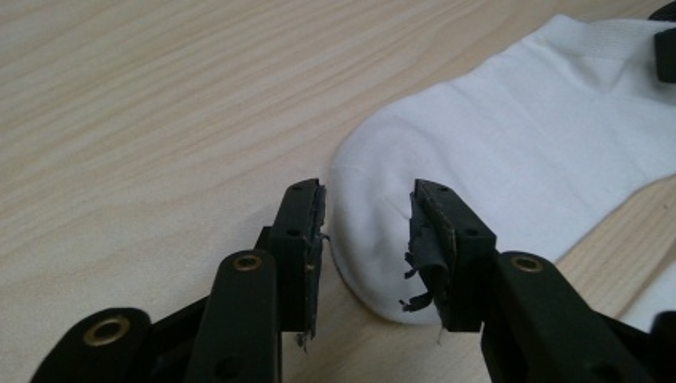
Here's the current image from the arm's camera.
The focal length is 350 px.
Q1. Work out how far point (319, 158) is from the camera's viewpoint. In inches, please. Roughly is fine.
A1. 5 in

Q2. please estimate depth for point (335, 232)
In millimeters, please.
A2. 105 mm

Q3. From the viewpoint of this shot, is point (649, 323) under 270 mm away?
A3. yes

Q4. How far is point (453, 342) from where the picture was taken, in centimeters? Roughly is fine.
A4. 11 cm

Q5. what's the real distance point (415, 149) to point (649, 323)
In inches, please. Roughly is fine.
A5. 4 in

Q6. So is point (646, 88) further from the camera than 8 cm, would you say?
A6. yes

